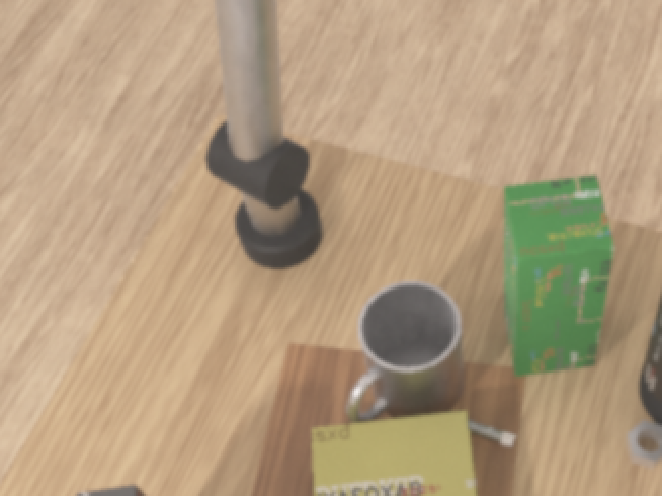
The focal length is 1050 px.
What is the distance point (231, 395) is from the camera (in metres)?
0.92

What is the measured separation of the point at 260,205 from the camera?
3.031ft

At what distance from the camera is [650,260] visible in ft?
3.06

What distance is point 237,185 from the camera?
89.6 centimetres

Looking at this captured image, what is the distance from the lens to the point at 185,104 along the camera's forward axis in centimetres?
193.4

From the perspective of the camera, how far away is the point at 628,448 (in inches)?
32.75

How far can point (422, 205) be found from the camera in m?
1.00
